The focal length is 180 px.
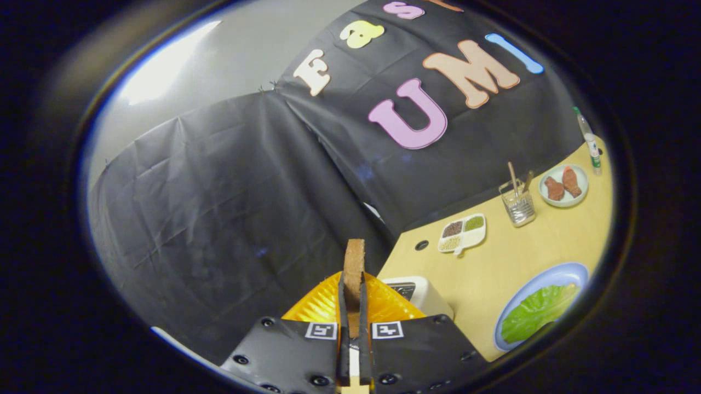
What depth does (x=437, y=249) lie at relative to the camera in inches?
21.71

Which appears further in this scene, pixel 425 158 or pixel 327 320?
pixel 425 158

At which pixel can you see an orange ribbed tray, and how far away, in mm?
(383, 303), 93 mm

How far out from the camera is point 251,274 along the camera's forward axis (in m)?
0.569

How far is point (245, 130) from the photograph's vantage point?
2.499 ft

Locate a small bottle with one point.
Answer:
(590, 143)

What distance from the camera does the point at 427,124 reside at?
26.62 inches

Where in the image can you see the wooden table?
(520, 251)

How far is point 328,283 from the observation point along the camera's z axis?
120mm

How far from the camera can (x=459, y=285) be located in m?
0.339

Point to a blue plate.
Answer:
(569, 272)

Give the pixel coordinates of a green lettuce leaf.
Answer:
(536,312)

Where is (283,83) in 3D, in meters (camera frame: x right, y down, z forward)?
(-0.523, -0.995, 0.926)

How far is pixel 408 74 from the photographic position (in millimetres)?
577

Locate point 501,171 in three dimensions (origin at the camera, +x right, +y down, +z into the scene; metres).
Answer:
(0.635, -0.165, 0.579)

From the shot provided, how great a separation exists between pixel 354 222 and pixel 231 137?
85.4cm

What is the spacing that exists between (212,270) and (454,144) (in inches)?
45.35

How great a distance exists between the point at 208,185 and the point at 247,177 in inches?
7.73

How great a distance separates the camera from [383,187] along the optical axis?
970 millimetres

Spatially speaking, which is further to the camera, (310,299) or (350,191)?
(350,191)

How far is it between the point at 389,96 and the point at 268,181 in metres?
0.734

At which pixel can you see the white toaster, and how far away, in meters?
(421, 293), 0.200 meters

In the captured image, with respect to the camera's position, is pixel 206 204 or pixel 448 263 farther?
pixel 206 204
